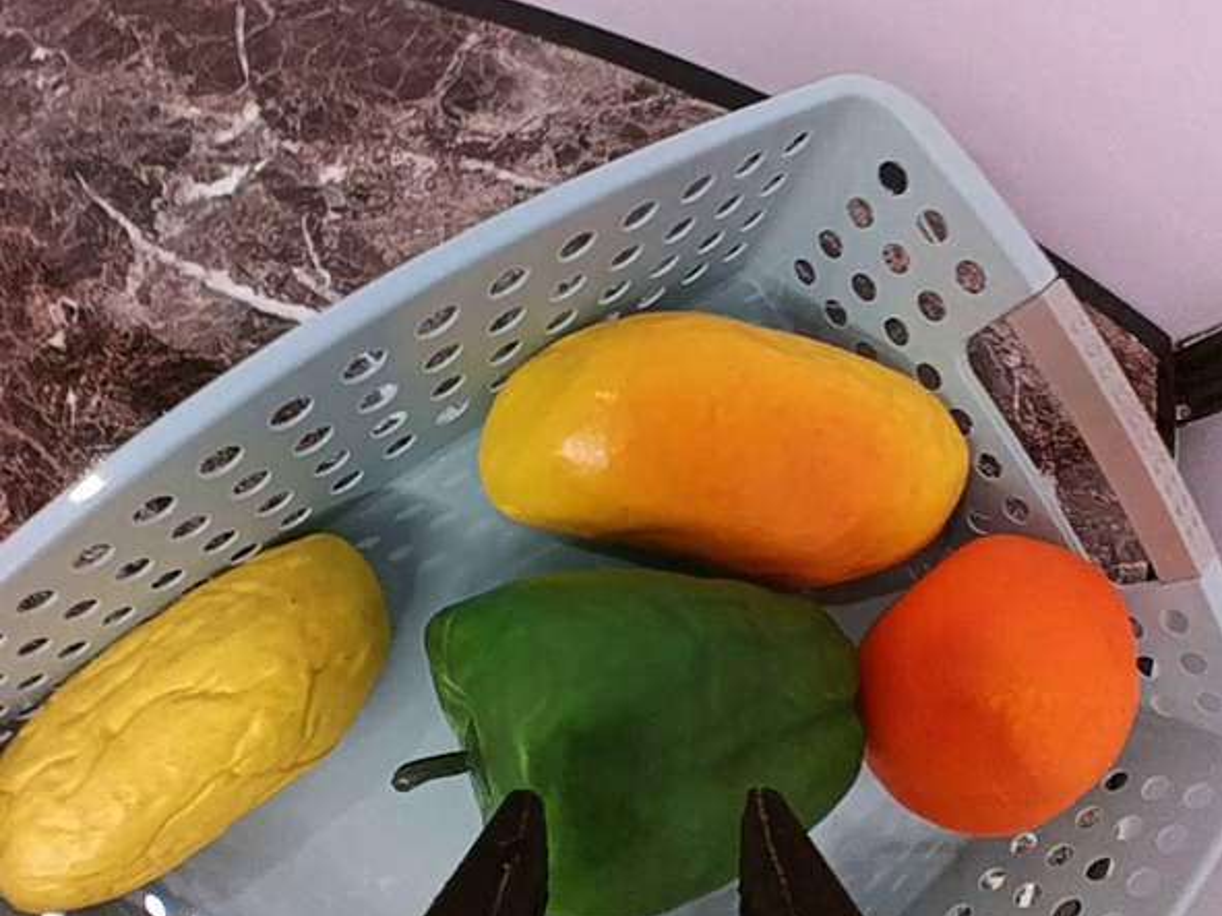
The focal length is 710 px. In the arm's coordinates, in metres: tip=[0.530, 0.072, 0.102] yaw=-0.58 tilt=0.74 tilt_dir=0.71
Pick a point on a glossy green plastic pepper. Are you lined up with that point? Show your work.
Glossy green plastic pepper: at (642, 697)
Where the gripper would land, going straight down: (618, 797)
Error right in the image ~ 0.004 m
Error up in the image ~ 0.017 m
Image right, in the arm's axes = (cos(yaw), sin(yaw)) = (cos(-0.58), sin(-0.58)) = (0.836, -0.548)
Image up, in the arm's axes = (-sin(yaw), cos(yaw)) = (0.548, 0.836)
Move = error right * image right + error up * image up = 0.004 * (0.836, -0.548) + 0.017 * (0.548, 0.836) = (0.013, 0.012) m
Target = tip + move = (0.530, 0.072) + (0.013, 0.012) = (0.543, 0.084) m
Distance to move = sqrt(0.013**2 + 0.012**2) = 0.018 m
Lined up (within 0.02 m)? 0.018 < 0.02, so yes
